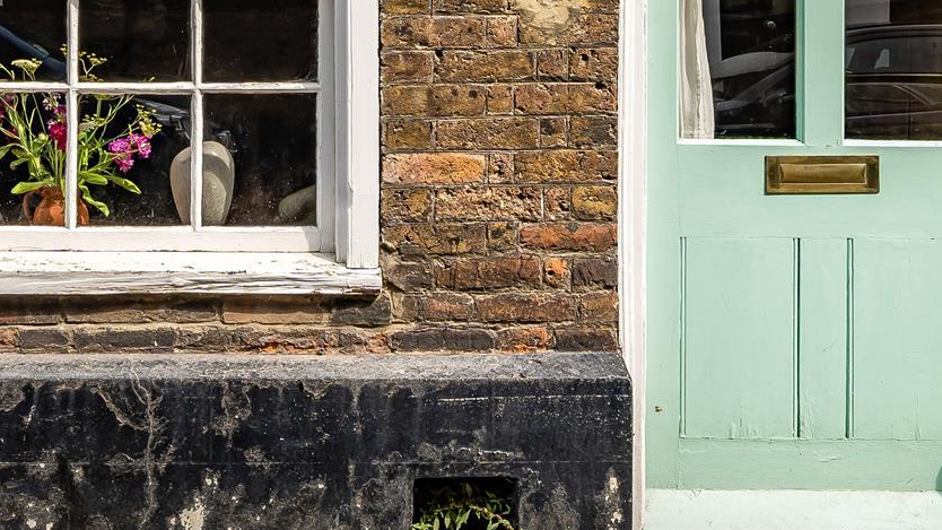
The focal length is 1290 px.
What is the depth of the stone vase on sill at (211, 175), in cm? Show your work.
Endpoints: (205, 140), (205, 225)
True span ~ 25.1 cm
Span in pixels = 225 - 140 = 85 px
Depth = focal length * true span / span in pixels = 1290 * 25.1 / 85 = 380.9 cm
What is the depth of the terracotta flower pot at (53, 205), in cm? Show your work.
Endpoints: (22, 208), (88, 208)
True span ~ 19.6 cm
Span in pixels = 88 - 22 = 66 px
Depth = focal length * true span / span in pixels = 1290 * 19.6 / 66 = 383.1 cm
